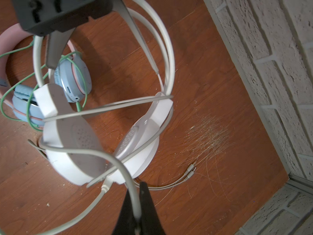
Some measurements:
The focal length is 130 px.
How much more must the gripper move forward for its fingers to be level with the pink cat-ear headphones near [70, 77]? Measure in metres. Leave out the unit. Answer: 0.176
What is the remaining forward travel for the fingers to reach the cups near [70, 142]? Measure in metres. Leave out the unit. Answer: 0.064
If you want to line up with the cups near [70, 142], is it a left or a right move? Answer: left
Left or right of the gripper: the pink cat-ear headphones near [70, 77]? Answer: left
